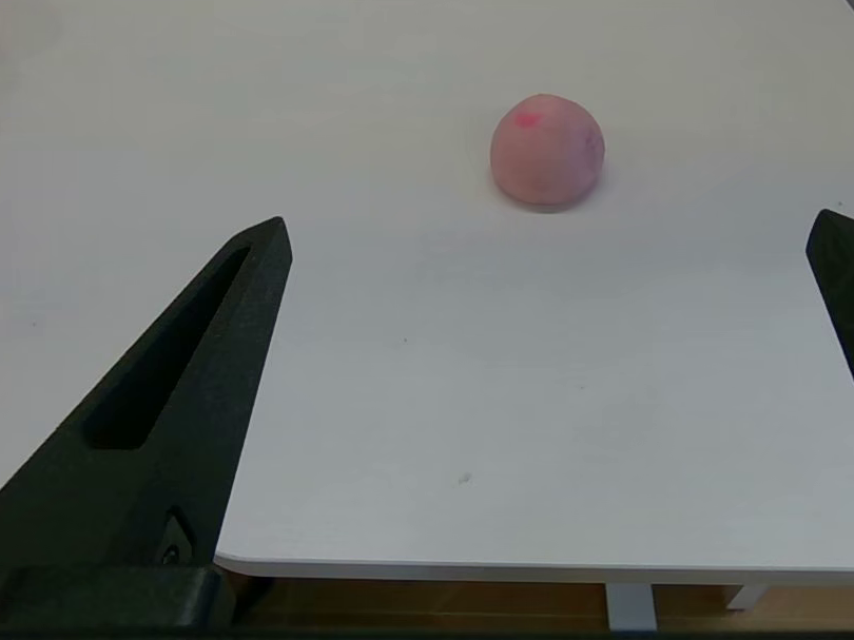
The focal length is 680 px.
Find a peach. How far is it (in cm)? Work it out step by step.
Position in the image: (546, 152)
Endpoints: (492, 135), (602, 171)
Size in the image = √((602 − 492)² + (171 − 135)²) = 116 px
Physical size ≈ 6.2 cm
Depth = focal length × physical size ÷ size in the image = 680 × 6.2 ÷ 116 = 36.3 cm
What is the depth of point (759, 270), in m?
0.33
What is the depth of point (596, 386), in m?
0.29
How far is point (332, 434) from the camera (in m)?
0.27
